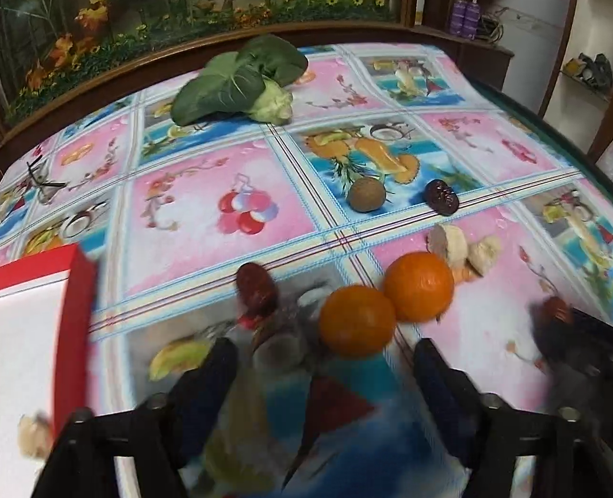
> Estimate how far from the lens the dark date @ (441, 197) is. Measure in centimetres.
approximately 16.4 centimeters
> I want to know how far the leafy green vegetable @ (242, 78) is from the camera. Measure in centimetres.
approximately 22.5 centimeters
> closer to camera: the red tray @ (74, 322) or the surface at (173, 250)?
the red tray @ (74, 322)
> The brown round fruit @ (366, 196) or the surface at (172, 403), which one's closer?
the surface at (172, 403)
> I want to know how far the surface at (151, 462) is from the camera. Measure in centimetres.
approximately 4.7 centimeters
